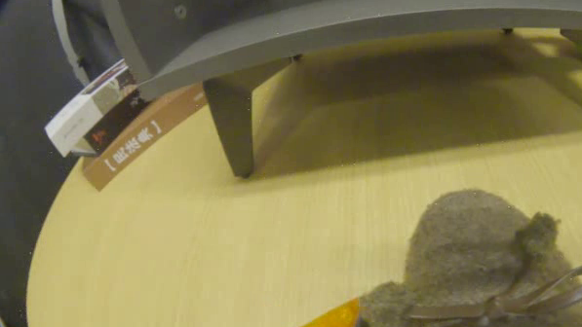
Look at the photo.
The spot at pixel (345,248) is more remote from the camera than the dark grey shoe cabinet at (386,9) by 0.04 m.
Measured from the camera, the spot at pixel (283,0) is 0.27 m away.
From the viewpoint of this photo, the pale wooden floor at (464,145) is 0.22 m away.
